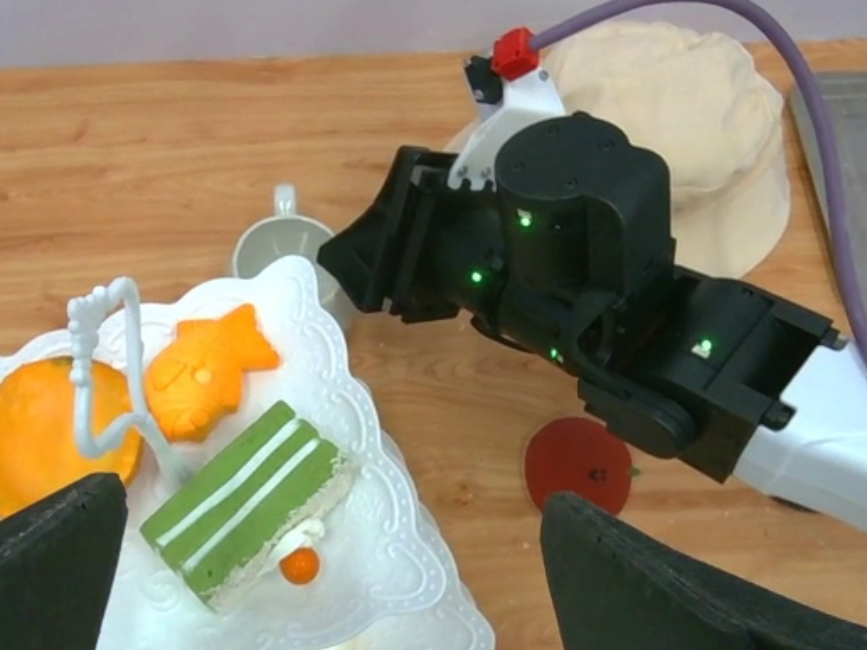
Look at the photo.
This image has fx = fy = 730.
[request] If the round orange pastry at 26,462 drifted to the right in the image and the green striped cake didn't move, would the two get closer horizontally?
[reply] yes
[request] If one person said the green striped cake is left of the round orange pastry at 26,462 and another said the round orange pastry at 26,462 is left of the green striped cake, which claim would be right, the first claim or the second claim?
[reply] the second claim
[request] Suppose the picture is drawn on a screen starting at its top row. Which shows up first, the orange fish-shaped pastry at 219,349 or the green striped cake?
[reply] the orange fish-shaped pastry
